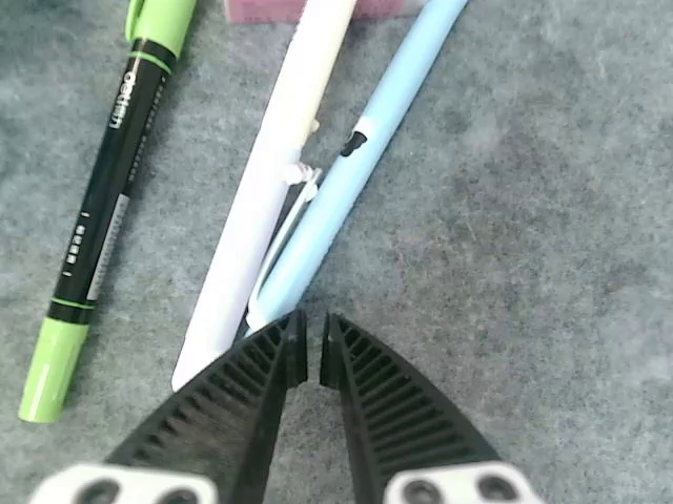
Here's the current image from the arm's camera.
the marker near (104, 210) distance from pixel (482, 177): 11cm.
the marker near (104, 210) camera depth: 12cm.
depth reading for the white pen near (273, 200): 12cm.
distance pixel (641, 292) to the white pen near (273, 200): 12cm.
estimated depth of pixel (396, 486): 7cm.
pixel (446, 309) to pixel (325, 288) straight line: 4cm.
